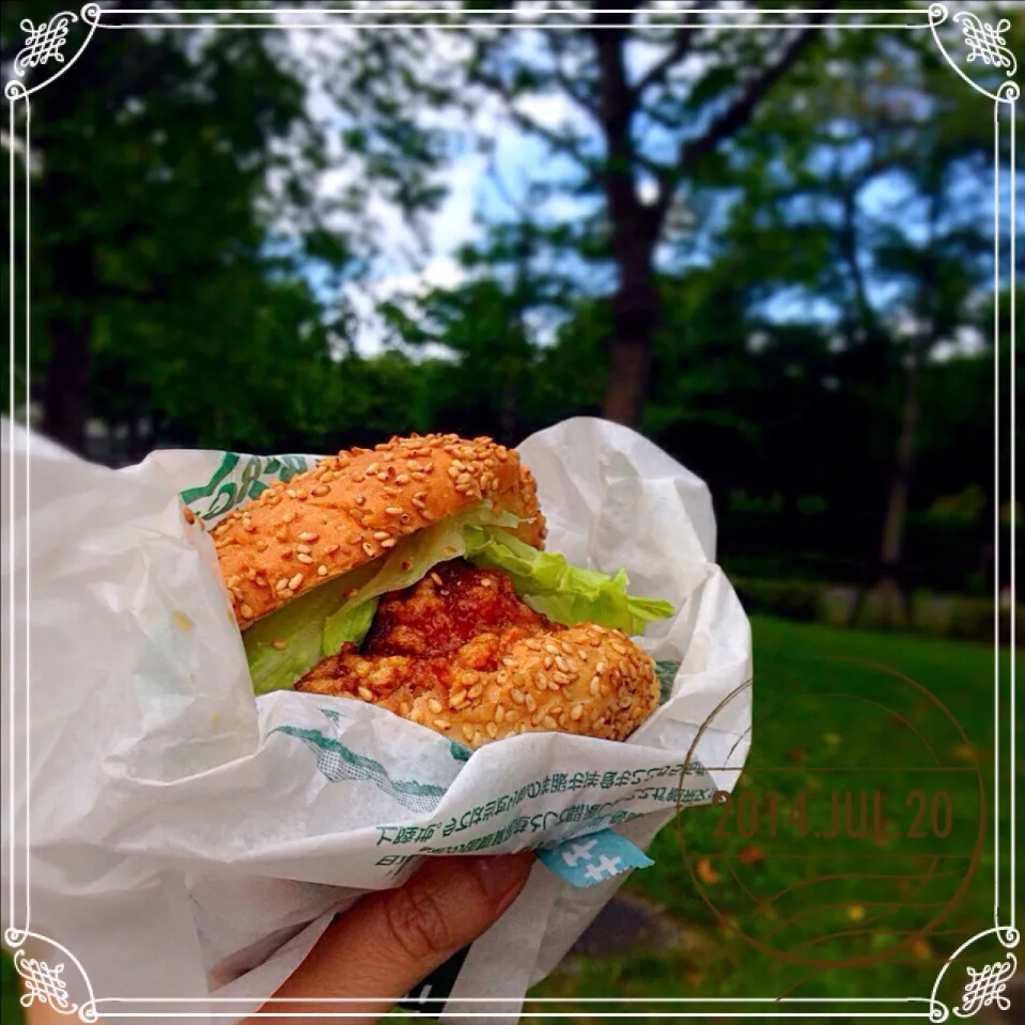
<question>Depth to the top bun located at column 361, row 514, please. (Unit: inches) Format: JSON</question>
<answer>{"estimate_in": 14}</answer>
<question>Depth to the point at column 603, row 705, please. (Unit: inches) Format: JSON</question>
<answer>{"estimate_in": 14}</answer>
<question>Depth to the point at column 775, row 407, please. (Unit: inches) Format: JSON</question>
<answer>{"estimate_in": 19}</answer>
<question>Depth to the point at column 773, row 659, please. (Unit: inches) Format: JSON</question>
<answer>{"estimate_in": 16}</answer>
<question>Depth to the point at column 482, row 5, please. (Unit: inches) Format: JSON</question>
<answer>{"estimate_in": 17}</answer>
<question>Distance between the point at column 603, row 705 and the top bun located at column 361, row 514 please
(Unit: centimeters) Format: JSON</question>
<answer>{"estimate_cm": 8}</answer>
